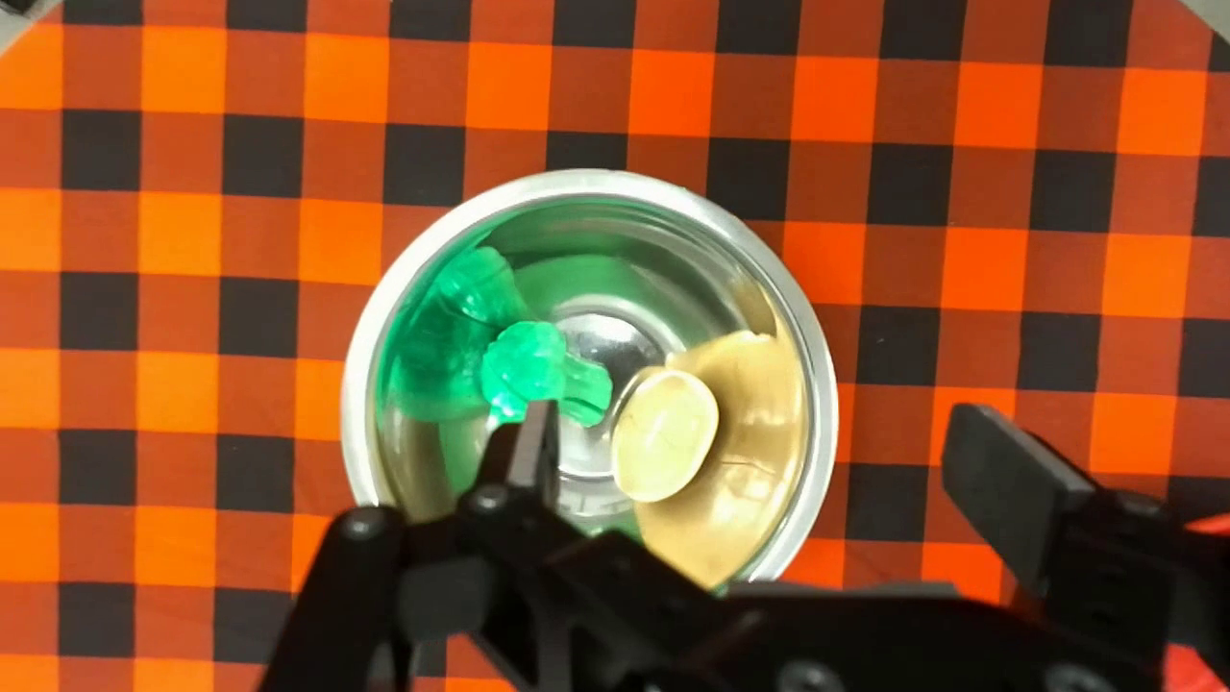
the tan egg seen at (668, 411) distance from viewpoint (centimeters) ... 32.1
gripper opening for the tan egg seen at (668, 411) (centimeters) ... 4.4
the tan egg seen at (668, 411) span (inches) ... 2.5
